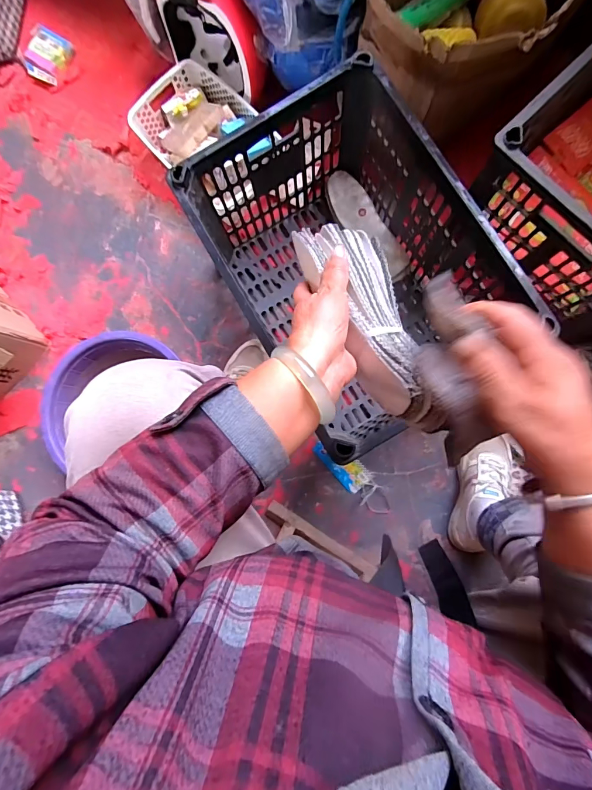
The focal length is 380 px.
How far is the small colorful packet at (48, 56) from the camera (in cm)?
87.1
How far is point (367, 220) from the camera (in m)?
0.747
